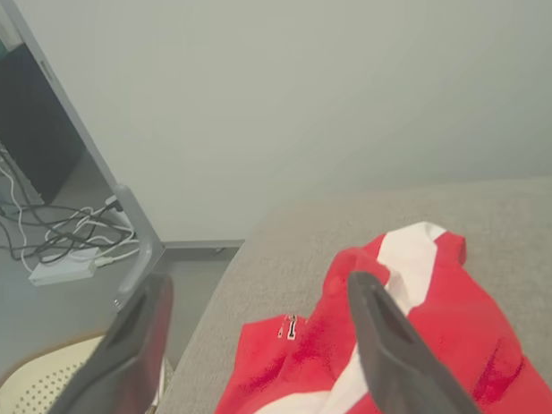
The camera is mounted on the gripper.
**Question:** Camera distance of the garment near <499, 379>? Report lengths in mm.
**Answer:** ~200 millimetres.

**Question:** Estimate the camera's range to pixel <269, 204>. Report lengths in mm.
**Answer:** ~845 millimetres.

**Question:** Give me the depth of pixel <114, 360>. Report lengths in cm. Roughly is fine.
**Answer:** ~7 centimetres.

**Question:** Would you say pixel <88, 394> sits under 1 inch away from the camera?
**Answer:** No.

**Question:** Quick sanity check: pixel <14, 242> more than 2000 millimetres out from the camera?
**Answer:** No.

